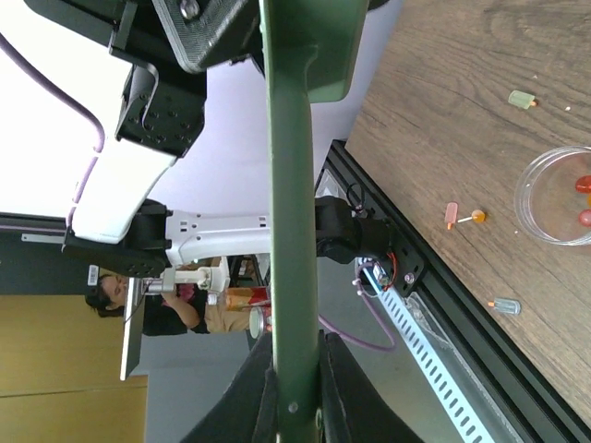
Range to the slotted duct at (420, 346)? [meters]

0.492m.

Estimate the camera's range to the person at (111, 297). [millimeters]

1965mm.

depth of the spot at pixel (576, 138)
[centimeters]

33.6cm.

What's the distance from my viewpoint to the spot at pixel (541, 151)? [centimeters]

36.5cm.

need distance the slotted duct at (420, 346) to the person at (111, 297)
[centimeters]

190.1cm.

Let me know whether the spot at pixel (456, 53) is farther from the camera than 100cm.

Nope.

